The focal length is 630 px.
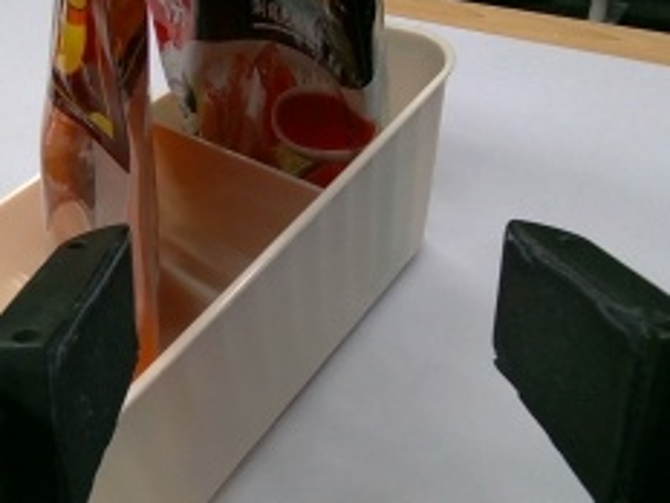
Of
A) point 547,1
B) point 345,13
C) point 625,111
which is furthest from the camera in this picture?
point 547,1

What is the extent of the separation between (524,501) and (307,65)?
156mm

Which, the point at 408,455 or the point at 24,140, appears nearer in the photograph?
the point at 408,455

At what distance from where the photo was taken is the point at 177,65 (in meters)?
0.26

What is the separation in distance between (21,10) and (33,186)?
345mm

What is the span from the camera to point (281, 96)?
0.729 feet

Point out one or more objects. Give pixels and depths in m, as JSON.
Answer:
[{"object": "bin", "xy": [290, 296], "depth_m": 0.184}]

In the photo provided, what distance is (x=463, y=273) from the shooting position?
10.77 inches

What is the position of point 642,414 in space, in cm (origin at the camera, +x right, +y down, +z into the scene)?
(3.3, 1.8, 7.3)

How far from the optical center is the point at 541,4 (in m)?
1.79

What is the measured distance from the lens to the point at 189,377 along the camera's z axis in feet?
0.51

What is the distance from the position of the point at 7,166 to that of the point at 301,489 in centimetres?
26.4

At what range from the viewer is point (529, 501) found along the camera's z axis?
208 millimetres

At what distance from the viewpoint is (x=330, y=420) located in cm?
22.8

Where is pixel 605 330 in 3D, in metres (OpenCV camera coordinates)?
(0.031, 0.009, 0.078)

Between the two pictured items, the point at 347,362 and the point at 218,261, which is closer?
the point at 347,362

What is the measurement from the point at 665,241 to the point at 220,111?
0.20m

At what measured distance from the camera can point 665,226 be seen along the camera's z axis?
287mm
